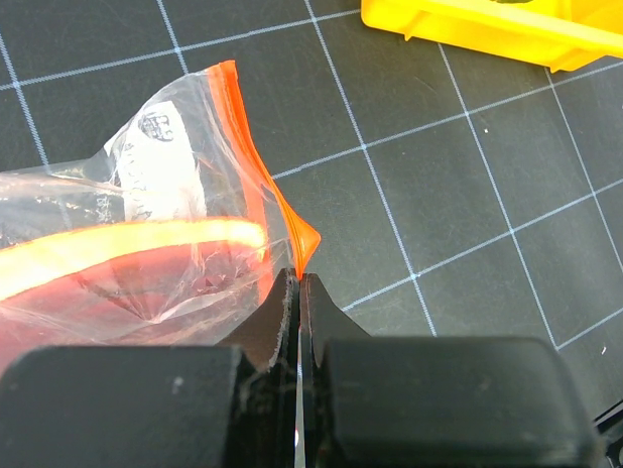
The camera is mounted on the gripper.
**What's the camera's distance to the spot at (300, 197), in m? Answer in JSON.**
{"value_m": 0.290}

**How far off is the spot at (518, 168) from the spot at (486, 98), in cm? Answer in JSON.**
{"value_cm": 6.8}

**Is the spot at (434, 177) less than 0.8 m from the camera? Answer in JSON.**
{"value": true}

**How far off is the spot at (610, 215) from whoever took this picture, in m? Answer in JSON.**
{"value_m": 0.372}

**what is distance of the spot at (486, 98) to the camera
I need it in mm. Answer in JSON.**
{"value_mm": 346}

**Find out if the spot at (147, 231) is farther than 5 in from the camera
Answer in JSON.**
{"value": true}

